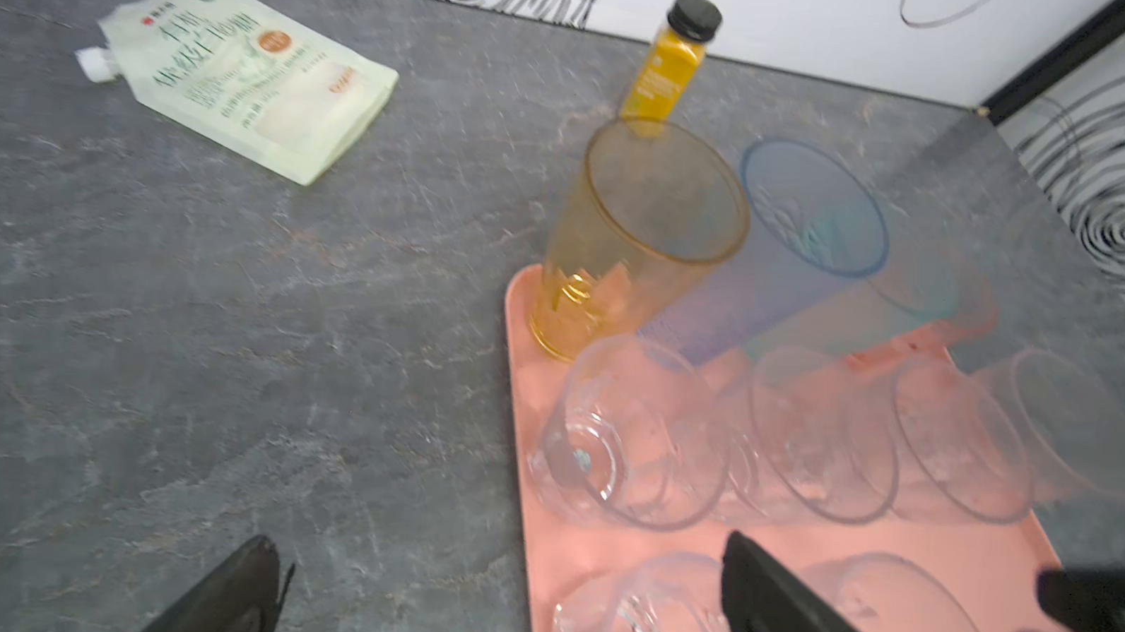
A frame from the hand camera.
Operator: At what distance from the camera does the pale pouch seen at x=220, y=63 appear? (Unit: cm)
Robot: Depth: 36.4 cm.
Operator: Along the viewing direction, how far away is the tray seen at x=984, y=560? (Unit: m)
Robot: Roughly 0.328 m.
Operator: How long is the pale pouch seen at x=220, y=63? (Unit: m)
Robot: Probably 0.210 m.
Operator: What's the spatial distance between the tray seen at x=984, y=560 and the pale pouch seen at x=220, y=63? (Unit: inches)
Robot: Around 25.4 in, point to point.
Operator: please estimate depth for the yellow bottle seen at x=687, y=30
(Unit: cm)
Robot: 38.0 cm.
